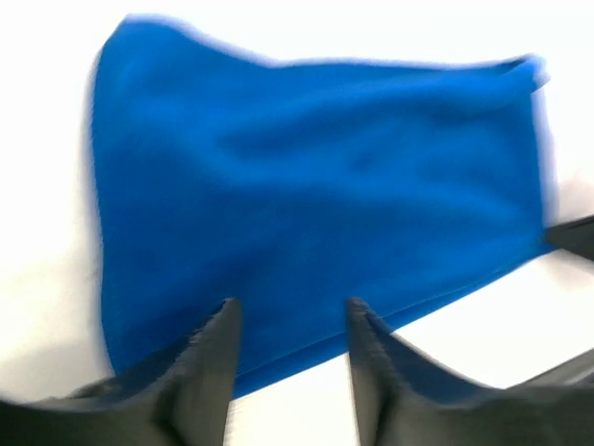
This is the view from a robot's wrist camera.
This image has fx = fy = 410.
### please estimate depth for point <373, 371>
Point <373, 371> sits 8.4 centimeters from the camera.

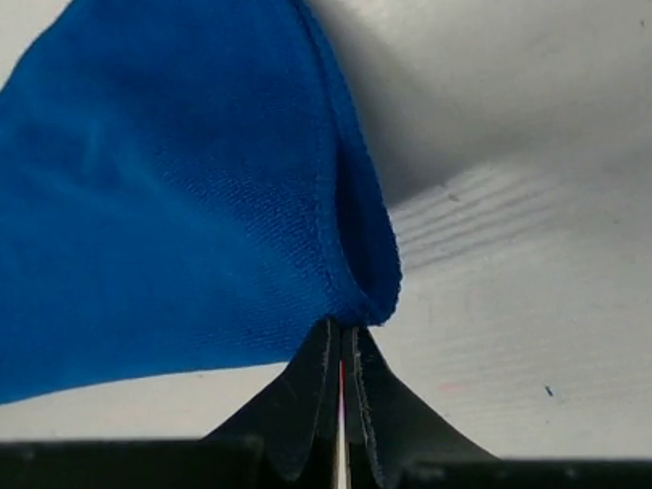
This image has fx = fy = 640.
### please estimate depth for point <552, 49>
Point <552, 49> sits 15.4 centimeters from the camera.

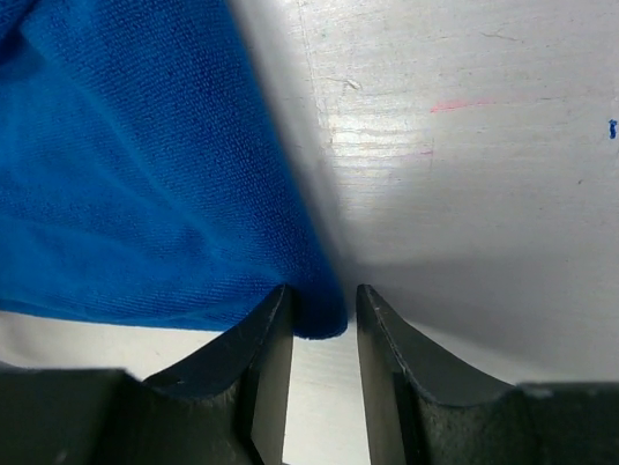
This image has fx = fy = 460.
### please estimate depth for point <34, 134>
Point <34, 134> sits 17.3 centimeters from the camera.

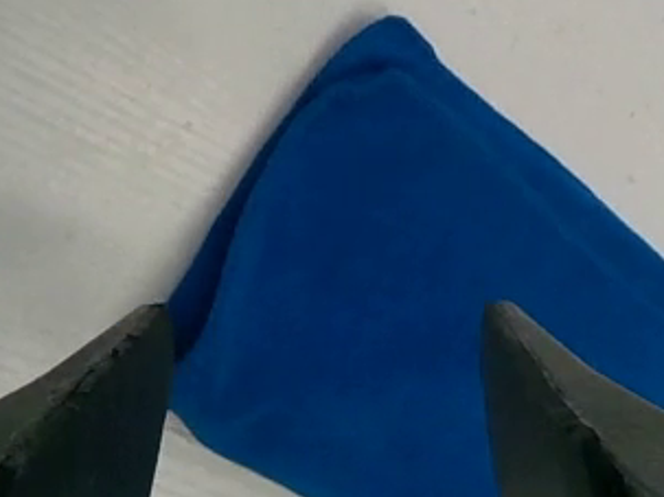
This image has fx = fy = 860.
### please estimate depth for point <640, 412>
Point <640, 412> sits 9.5 centimeters from the camera.

